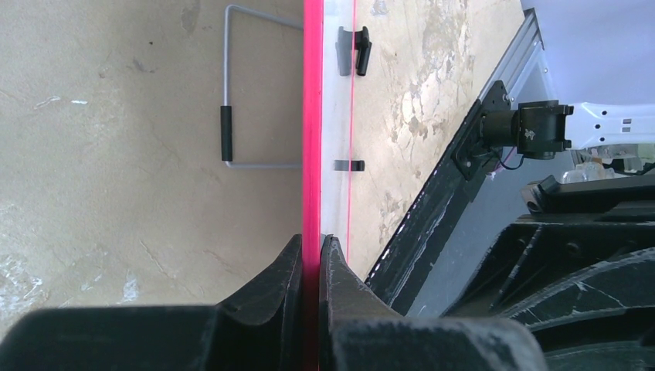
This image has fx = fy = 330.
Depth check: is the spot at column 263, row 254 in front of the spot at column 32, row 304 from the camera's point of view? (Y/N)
N
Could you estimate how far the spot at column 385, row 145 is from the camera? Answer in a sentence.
The depth is 47.0 cm.
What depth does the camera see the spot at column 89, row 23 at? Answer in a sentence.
It's about 25.1 cm away.
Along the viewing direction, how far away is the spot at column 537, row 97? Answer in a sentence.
It's roughly 74.8 cm from the lens.
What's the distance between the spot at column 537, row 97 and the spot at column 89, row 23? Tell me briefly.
82.4 cm
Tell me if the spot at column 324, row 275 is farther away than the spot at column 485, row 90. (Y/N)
N
